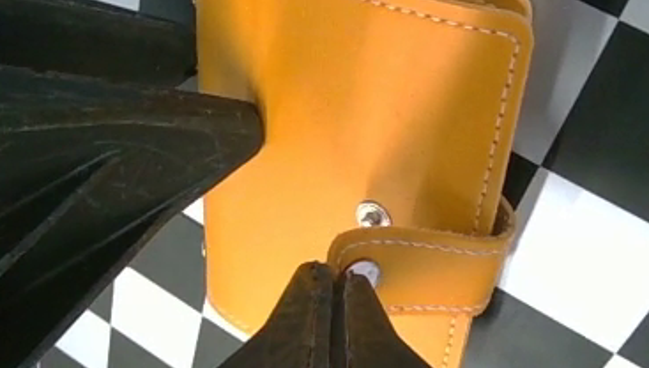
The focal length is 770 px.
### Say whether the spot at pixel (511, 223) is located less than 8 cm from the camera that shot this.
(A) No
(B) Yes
(A)

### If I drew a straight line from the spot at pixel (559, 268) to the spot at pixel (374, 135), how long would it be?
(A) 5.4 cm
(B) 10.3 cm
(A)

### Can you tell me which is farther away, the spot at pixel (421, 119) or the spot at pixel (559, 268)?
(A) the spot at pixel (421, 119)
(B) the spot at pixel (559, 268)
(B)

